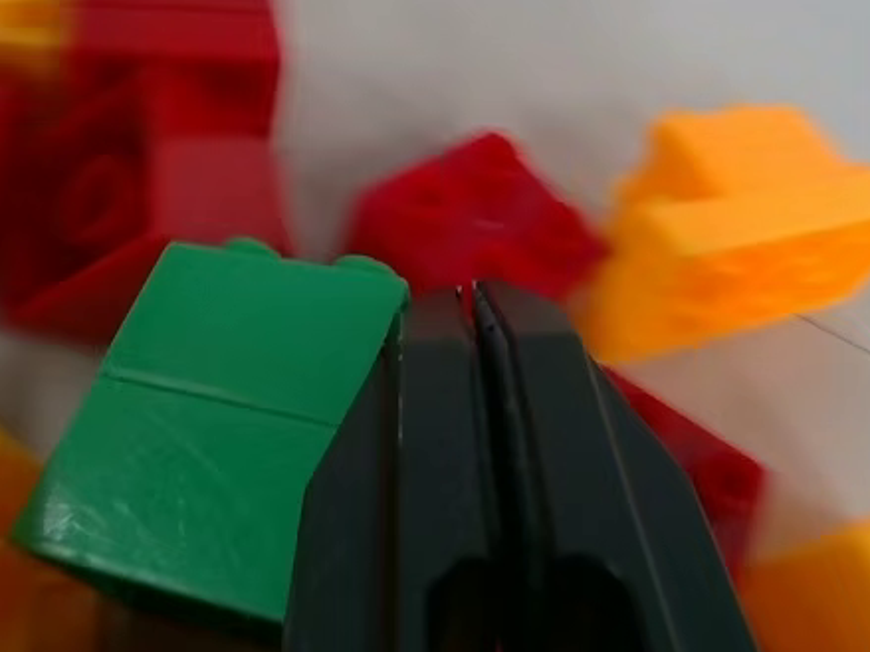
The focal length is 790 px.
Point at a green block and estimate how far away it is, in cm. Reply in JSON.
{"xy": [169, 496], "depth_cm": 8.3}
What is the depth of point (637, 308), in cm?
13.1
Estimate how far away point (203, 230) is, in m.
0.115
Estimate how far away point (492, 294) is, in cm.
8.4
